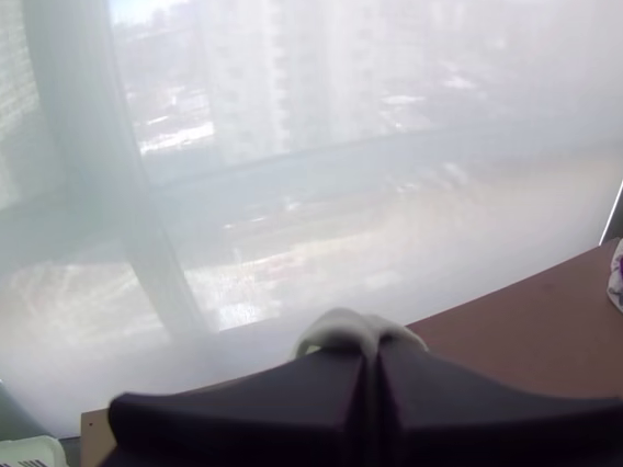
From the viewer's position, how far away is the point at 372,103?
0.613m

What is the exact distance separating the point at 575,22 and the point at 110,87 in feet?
2.948

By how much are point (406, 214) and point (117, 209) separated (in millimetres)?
560

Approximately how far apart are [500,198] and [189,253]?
69.2 centimetres

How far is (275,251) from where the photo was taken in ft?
2.406

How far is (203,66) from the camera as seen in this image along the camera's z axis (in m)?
0.512

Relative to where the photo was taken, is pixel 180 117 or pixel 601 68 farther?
pixel 601 68

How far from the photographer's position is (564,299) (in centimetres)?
59.2

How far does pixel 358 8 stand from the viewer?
0.513 metres

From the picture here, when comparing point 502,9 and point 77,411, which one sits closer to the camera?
point 502,9

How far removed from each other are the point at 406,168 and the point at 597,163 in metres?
0.618

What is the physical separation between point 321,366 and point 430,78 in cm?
64.7

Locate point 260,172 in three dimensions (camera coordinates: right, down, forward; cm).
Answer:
(-8.8, -10.3, 63.5)

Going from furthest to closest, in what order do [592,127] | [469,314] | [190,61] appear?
[592,127]
[469,314]
[190,61]

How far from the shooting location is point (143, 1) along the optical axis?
16.96 inches

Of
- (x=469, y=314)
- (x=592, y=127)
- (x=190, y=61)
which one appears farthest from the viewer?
(x=592, y=127)

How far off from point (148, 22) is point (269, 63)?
20.0 centimetres

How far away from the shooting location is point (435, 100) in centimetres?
63.3

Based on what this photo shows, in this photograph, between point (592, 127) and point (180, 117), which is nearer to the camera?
point (180, 117)

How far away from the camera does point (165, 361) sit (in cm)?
81.3

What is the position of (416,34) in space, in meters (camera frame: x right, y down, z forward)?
(0.164, -0.336, 0.554)

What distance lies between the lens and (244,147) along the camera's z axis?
60.3cm

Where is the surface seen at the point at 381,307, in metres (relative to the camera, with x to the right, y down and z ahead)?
(0.168, 0.181, 0.900)
